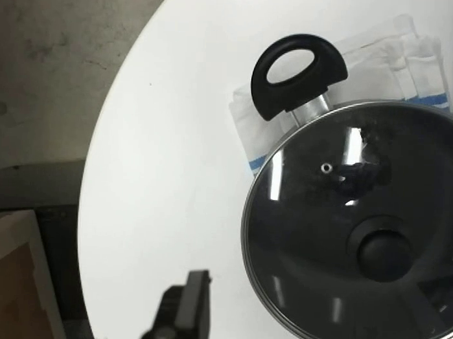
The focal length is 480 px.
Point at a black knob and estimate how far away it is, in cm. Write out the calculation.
Location: (384, 251)
Endpoints: (356, 256), (413, 256)
Apparent size = 413 - 356 = 57 px
True size ≈ 4.4 cm
Depth = focal length × true size / apparent size = 480 × 4.4 / 57 = 37.1 cm
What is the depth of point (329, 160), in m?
0.427
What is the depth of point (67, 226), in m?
0.871
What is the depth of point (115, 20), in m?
1.269
